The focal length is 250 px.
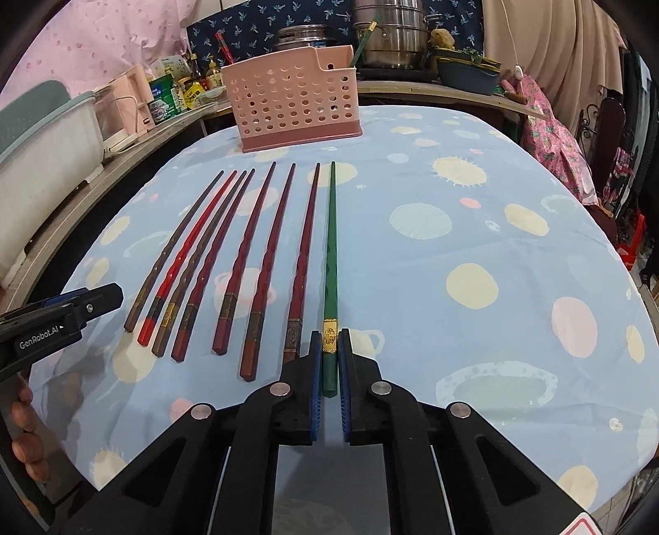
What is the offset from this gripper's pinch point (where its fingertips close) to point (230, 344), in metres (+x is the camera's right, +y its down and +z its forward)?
(-0.059, 0.003, 0.007)

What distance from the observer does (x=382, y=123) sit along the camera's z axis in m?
0.367

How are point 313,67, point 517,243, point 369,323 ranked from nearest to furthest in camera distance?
1. point 369,323
2. point 517,243
3. point 313,67

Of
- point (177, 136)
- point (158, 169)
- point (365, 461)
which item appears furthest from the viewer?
point (177, 136)

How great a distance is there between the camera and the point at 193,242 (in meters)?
0.208

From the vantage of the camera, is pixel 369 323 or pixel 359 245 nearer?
pixel 369 323

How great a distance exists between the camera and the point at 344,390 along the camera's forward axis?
0.269 feet

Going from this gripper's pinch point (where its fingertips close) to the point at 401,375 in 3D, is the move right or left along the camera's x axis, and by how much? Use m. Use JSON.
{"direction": "right", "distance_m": 0.033}

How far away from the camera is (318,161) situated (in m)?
0.276

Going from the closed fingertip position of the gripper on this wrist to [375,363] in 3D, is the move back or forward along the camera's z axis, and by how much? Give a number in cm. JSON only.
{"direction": "back", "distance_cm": 3.5}

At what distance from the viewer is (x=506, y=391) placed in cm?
9.6

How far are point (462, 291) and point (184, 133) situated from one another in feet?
2.331

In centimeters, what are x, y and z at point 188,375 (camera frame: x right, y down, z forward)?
(-8.3, 5.8, 12.5)

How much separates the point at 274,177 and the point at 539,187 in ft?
1.016

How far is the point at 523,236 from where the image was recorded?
162 mm

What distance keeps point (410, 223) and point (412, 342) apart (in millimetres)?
98

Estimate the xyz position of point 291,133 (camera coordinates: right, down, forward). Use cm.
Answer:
(-5.7, -20.8, 32.6)

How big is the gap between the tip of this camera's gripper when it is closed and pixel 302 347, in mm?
16

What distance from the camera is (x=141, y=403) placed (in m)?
0.111

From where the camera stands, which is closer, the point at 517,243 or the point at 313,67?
the point at 517,243

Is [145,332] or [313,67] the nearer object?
[145,332]

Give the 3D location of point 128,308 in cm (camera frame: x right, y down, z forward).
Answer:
(-17.2, 2.7, 16.5)

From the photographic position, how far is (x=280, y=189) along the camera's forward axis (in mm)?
245

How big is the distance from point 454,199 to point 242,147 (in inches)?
12.47

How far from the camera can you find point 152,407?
110 millimetres

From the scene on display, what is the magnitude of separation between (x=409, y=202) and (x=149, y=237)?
27.2 cm

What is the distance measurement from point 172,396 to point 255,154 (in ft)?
1.061
